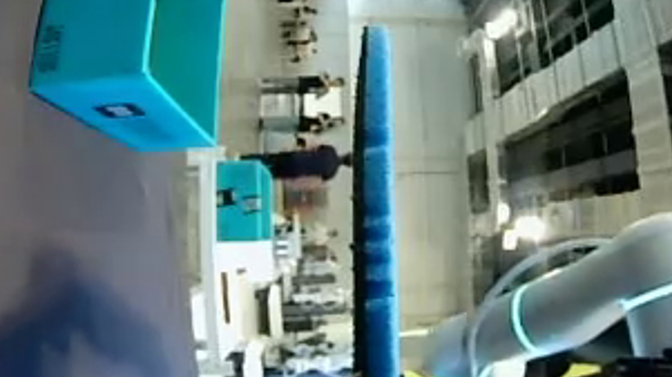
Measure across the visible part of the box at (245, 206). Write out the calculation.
Physical size ~ 27.4 cm
Endpoints: (245, 161), (245, 239)
Size in pixels = 239 - 161 = 78 px
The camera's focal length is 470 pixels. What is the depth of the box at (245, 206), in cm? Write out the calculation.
Depth = focal length * physical size / size in pixels = 470 * 27.4 / 78 = 165.1 cm
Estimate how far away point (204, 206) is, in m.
1.493
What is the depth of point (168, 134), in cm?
61.7
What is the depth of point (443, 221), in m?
7.577
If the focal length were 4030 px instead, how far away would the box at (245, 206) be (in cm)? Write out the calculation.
Depth = focal length * physical size / size in pixels = 4030 * 27.4 / 78 = 1415.7 cm
